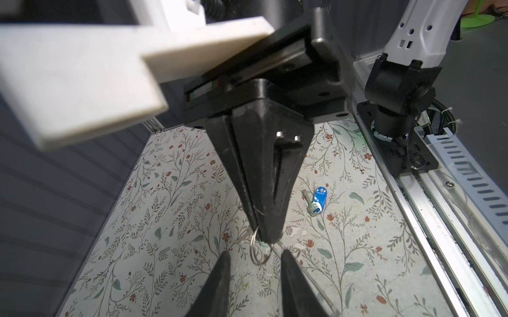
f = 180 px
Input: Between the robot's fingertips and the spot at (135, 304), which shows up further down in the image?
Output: The spot at (135, 304)
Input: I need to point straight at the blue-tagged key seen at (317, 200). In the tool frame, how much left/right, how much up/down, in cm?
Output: Right: 12.3 cm, down: 12.8 cm
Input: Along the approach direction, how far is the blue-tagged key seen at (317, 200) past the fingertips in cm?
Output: 20.4 cm
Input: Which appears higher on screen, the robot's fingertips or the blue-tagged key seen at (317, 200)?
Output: The blue-tagged key seen at (317, 200)
